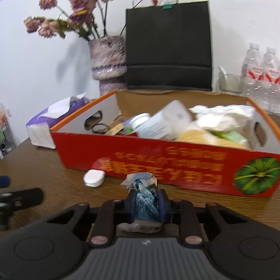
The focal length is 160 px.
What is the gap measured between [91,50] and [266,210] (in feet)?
1.969

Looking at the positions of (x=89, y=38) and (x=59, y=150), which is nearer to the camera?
(x=59, y=150)

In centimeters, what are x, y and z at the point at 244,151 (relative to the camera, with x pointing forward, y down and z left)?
(13.2, 0.9, -10.2)

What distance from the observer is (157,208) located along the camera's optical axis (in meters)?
0.113

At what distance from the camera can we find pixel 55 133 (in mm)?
213

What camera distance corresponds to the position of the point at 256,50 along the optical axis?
338 millimetres

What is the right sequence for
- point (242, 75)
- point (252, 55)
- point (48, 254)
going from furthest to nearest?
point (242, 75), point (252, 55), point (48, 254)

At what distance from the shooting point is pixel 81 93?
72.8cm

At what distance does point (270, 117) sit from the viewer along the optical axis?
1.259 feet

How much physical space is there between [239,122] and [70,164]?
26.9cm

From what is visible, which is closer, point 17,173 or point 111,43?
point 17,173

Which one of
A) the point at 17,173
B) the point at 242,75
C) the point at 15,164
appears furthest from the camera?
the point at 242,75

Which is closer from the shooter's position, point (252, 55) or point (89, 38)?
point (252, 55)

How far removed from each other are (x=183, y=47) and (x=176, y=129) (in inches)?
12.10

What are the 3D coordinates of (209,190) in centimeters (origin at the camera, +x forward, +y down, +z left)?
(17.4, 5.9, -8.4)

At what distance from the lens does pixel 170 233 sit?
0.433ft

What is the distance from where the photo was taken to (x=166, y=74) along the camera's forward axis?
43.4 centimetres

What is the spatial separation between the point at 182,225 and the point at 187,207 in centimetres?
2.0

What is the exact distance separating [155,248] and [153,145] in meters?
0.122

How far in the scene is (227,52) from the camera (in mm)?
417

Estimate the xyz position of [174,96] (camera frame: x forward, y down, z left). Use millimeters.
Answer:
(357, -102, -78)

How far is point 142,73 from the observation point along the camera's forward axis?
45.8 cm

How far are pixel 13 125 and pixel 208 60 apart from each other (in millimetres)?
1683
